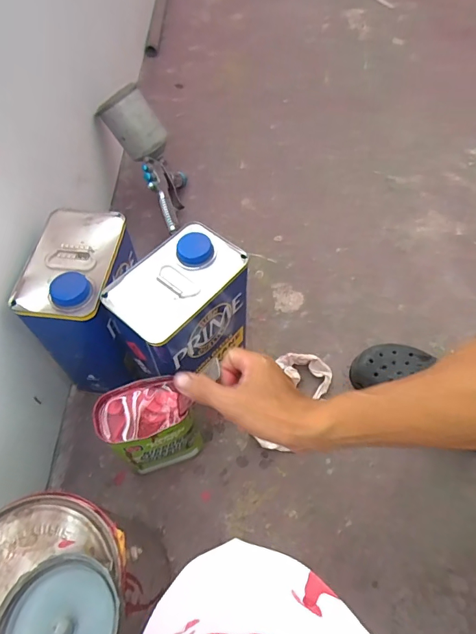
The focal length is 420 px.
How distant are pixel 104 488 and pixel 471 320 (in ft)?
2.207

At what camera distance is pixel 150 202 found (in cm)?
92.2

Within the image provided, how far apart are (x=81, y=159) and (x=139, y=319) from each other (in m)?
0.450

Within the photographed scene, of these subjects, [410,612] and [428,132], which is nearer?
[410,612]

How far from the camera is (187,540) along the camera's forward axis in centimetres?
58.9

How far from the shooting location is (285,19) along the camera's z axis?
4.398 feet

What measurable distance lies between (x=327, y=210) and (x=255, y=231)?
0.167m

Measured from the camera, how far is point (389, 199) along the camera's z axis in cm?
92.4

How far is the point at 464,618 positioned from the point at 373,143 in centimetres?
93.8

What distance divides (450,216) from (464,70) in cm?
57.5

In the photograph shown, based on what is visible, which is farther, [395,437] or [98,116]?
[98,116]

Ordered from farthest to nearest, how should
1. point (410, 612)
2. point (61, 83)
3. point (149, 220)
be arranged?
point (149, 220), point (61, 83), point (410, 612)

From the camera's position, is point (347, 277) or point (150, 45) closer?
point (347, 277)

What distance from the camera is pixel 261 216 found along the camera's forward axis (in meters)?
0.897

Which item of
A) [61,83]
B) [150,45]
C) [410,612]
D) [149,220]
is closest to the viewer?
[410,612]

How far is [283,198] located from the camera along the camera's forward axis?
926 millimetres

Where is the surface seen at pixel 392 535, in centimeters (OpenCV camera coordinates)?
(21.1, 29.8, 57.8)

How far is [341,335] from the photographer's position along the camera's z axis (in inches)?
29.60

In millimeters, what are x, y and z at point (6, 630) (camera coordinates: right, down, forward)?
(-191, 259, 349)

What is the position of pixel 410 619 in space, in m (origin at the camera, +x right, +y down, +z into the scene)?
(0.223, 0.391, 0.547)

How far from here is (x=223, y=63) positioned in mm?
1204

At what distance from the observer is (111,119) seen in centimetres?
80.6

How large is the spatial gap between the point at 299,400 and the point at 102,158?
0.684 meters
